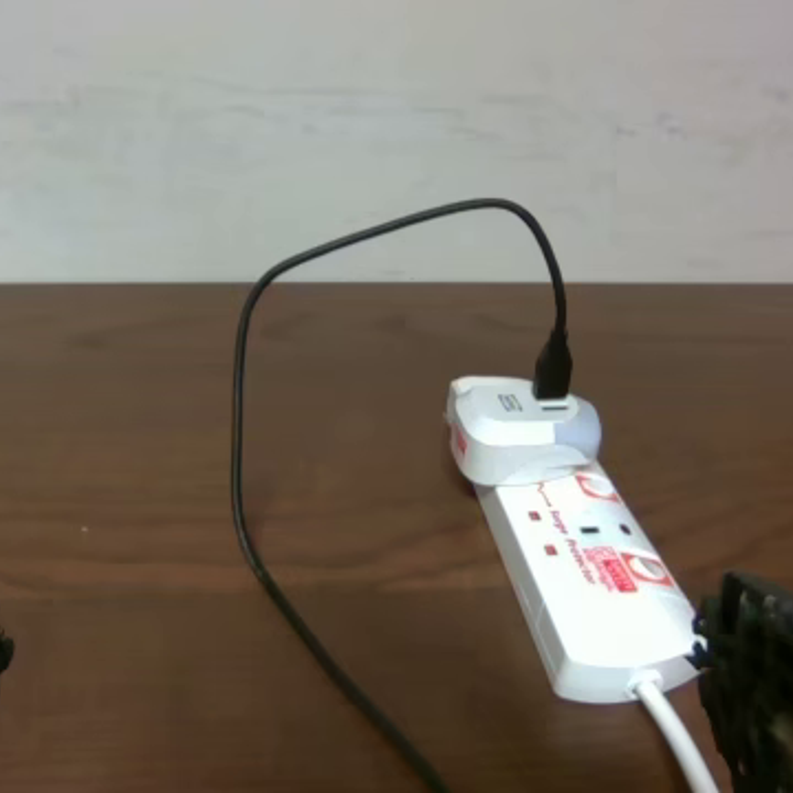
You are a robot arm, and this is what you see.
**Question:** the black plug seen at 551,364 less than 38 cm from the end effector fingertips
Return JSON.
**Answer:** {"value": true}

